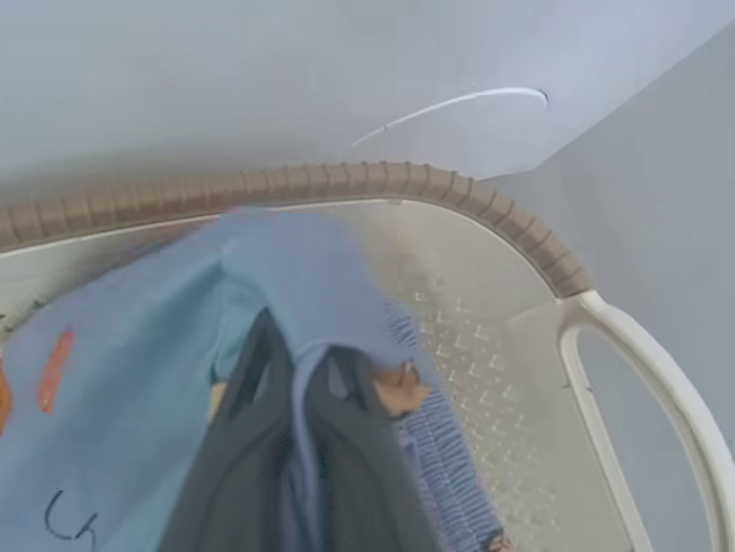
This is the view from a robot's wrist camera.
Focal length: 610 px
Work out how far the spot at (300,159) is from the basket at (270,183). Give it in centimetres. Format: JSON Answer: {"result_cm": 2.5}
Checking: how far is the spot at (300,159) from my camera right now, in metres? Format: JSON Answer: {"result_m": 0.193}
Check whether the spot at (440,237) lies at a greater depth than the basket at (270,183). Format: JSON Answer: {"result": true}
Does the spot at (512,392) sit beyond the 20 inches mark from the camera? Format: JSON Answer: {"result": false}
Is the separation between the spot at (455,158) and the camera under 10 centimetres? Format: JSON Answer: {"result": false}
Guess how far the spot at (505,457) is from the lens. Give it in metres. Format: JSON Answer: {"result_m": 0.244}
